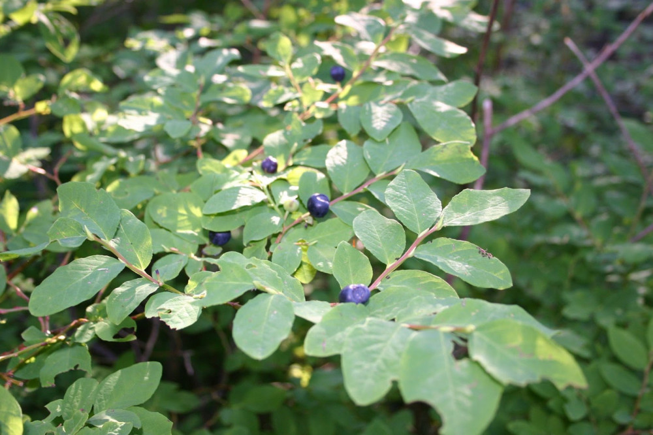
- How far away does the green leaf at (522, 355) sit from the point where this was shot in cm?
- It's roughly 22.0 centimeters from the lens.
- How far away does the shaded leaf at (465, 263) sit from the point where this was shot in cm?
- It's roughly 27.1 centimeters from the lens.
- How far away does pixel (386, 142) sit from the point where this was shot in cm?
- It's roughly 32.9 centimeters from the lens.
- How far away does pixel (253, 336) sit from the point where this was shot in cm?
- It's roughly 23.8 centimeters from the lens.
